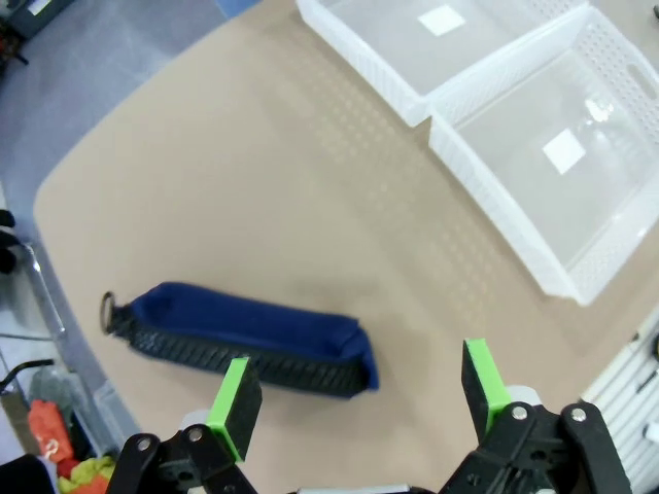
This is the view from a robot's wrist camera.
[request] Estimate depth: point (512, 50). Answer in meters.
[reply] 0.286 meters
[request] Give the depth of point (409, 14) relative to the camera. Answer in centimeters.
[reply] 37.5 centimeters
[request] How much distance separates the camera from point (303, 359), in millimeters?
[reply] 252 millimeters
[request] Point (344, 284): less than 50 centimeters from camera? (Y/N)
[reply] Y
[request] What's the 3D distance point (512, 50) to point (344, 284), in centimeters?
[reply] 27.6 centimeters
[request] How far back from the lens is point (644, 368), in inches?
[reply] 17.0 inches
